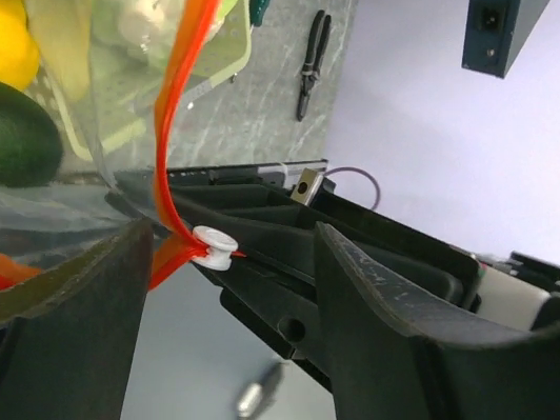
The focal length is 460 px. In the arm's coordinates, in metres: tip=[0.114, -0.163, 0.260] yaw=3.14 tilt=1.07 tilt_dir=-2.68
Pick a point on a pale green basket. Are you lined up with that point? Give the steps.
Pale green basket: pixel (227, 52)
Going straight down, the gripper lands at: (24, 146)
Gap right in the image ≈ 0.254 m
Gap up in the image ≈ -0.018 m (measured in the arm's xy plane; from this camera angle, the point appears above the landing spot)
Image right, in the arm's axes = (cos(yaw), sin(yaw)) = (cos(3.14), sin(3.14)) = (-1.000, 0.002)
Image up, in the arm's axes = (-sin(yaw), cos(yaw)) = (-0.002, -1.000)
Move = gap right × image right + gap up × image up = 0.254 × (-1.000, 0.002) + (-0.018) × (-0.002, -1.000) = (-0.254, 0.019) m
New position = tip + move = (0.114, -0.163) + (-0.254, 0.019) = (-0.140, -0.144) m
Distance to move = √((-0.254)² + 0.019²) = 0.255 m
Lined up (within 0.02 m)? 0.255 ≥ 0.02, so no
